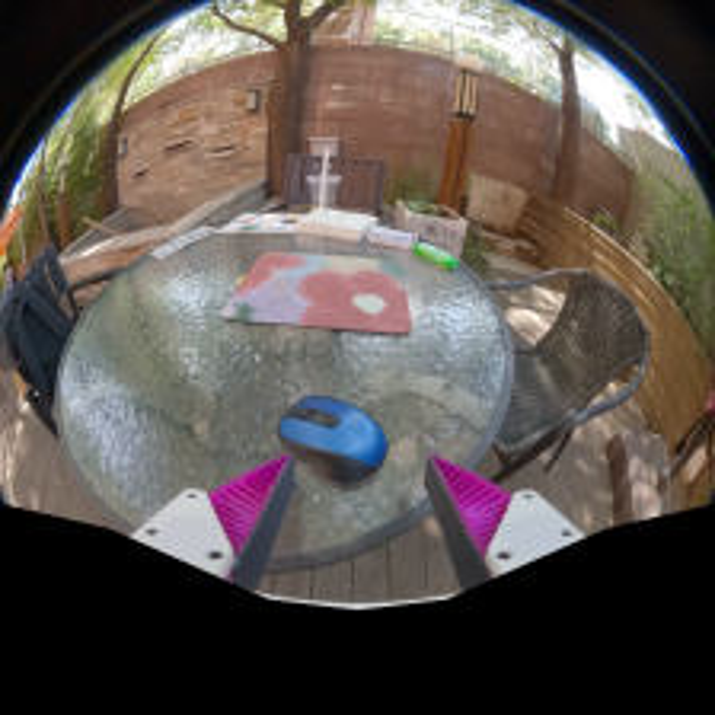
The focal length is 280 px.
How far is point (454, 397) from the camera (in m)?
0.281
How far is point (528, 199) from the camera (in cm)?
267.5
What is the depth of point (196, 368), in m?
0.275
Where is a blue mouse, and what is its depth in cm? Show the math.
Position in the image: (336, 438)
Edge pixels: (313, 468), (354, 407)
Size in pixels = √((354 − 313)² + (468 − 407)²) = 73 px
Physical size ≈ 5.9 cm
Distance from the camera = focal length × physical size / size in pixels = 280 × 5.9 / 73 = 22.6 cm
